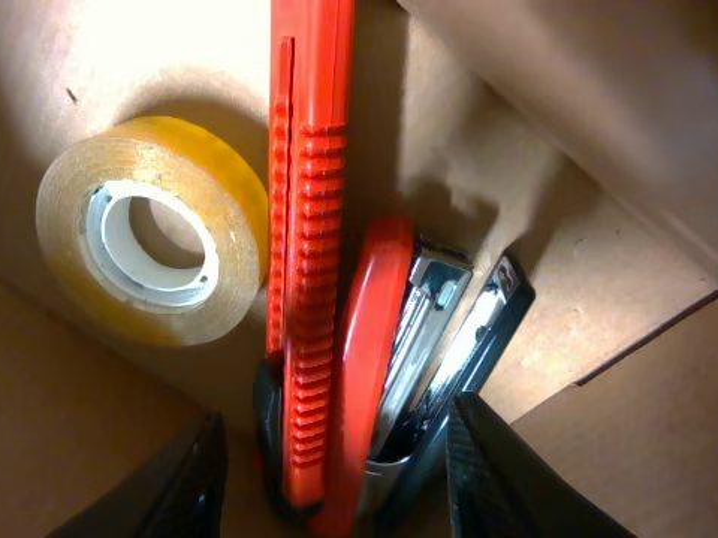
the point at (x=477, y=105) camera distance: 11 cm
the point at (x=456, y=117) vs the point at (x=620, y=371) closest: the point at (x=456, y=117)
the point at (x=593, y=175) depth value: 12 cm
